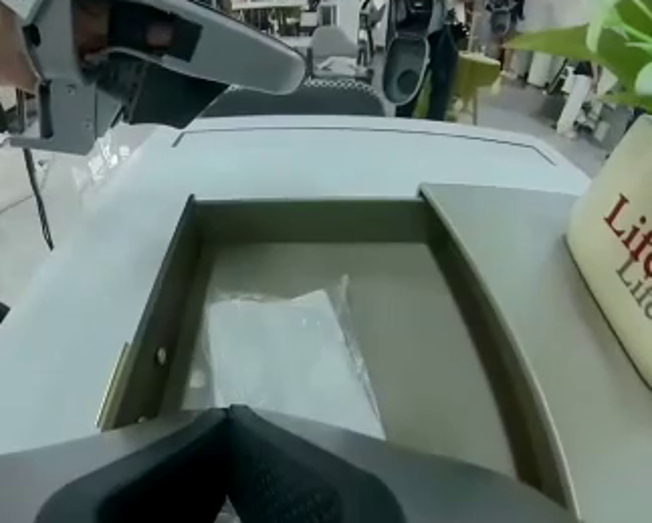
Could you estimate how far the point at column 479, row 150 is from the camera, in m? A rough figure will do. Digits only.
0.37
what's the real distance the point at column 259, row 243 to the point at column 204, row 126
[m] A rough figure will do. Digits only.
0.25
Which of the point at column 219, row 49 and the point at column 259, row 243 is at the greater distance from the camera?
point at column 259, row 243
